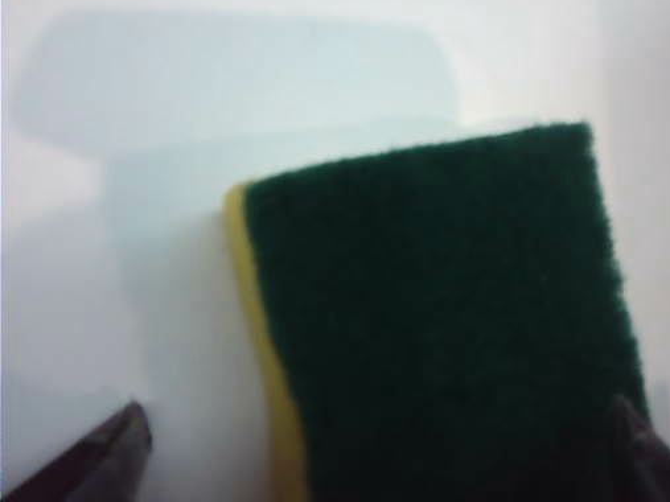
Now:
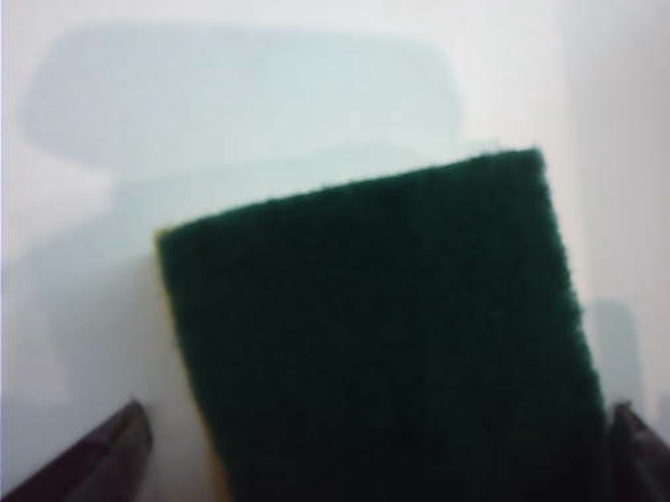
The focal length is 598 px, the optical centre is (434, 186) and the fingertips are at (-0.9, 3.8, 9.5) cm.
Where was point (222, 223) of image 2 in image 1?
[300, 179]
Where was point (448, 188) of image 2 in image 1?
[503, 156]
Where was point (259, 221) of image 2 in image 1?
[334, 178]
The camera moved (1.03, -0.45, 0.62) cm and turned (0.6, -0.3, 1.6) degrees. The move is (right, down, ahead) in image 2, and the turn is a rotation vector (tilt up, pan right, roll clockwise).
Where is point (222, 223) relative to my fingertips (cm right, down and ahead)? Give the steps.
Match in image 1: (300, 179)
Lens distortion: small
Without the rotation = (300, 179) rotated by (-0.6, 0.3, -1.6) degrees = (303, 189)
Shift in x = 303 − 222 = 81 px
Pixels from centre = 303 − 434 = -131 px
Depth = (focal length × move right − pixels from centre × move ahead) ÷ shift = (598 × 1.03 − (-131) × 0.62) ÷ 81 = (615.94 − (-81.22)) ÷ 81 = 697.16 ÷ 81 = 8.6 cm
Right of the camera = (x − centre x) × depth ÷ focal length = (222 − 434) × 8.6 ÷ 598 = -3.0 cm
Down from the camera = (y − centre y) × depth ÷ focal length = (223 − 186) × 8.6 ÷ 598 = 0.5 cm
Offset = (right, down, depth) − fingertips = (-3.0, 0.5, 8.6) − (-0.9, 3.8, 9.5) = (-2.1, -3.3, -0.9) cm
Between the fingers? no
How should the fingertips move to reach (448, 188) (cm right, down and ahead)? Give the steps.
Match in image 1: (503, 156)
Lens distortion: small
Without the rotation = (503, 156) rotated by (-0.6, 0.3, -1.6) degrees = (505, 160)
Shift in x = 505 − 448 = 57 px
Pixels from centre = 505 − 434 = 71 px
Depth = (focal length × move right − pixels from centre × move ahead) ÷ shift = (598 × 1.03 − 71 × 0.62) ÷ 57 = (615.94 − 44.02) ÷ 57 = 571.92 ÷ 57 = 10.0 cm
Right of the camera = (x − centre x) × depth ÷ focal length = (448 − 434) × 10.0 ÷ 598 = 0.2 cm
Down from the camera = (y − centre y) × depth ÷ focal length = (188 − 186) × 10.0 ÷ 598 = 0.0 cm
Offset = (right, down, depth) − fingertips = (0.2, 0.0, 10.0) − (-0.9, 3.8, 9.5) = (1.1, -3.8, 0.5) cm
Between the fingers? no
